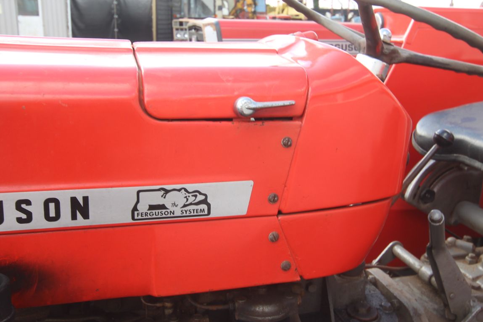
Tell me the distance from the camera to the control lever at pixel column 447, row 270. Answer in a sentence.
The distance from the camera to the control lever at pixel column 447, row 270 comes out to 122 cm.
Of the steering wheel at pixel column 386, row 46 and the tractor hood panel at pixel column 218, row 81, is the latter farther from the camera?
No
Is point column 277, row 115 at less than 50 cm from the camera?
No
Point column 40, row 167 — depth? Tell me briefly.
The depth of point column 40, row 167 is 88 cm.
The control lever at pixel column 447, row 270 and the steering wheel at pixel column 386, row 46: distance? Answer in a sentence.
The distance from the control lever at pixel column 447, row 270 to the steering wheel at pixel column 386, row 46 is 43 cm.
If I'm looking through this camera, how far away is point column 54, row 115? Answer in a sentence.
Looking through the camera, point column 54, row 115 is about 88 cm away.
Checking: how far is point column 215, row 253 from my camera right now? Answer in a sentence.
Relative to the camera, point column 215, row 253 sits at a depth of 96 cm.
